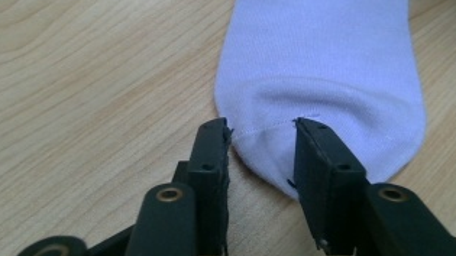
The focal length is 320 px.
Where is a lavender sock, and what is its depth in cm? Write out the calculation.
Location: (327, 48)
Endpoints: (217, 75), (417, 75)
Size in pixels = 417 - 217 = 200 px
True size ≈ 8.5 cm
Distance from the camera = focal length × true size / size in pixels = 320 × 8.5 / 200 = 13.6 cm
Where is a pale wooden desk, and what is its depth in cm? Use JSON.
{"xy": [54, 62], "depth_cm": 12.9}
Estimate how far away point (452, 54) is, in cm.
14.4
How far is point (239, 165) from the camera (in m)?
0.10
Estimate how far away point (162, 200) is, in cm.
6.8
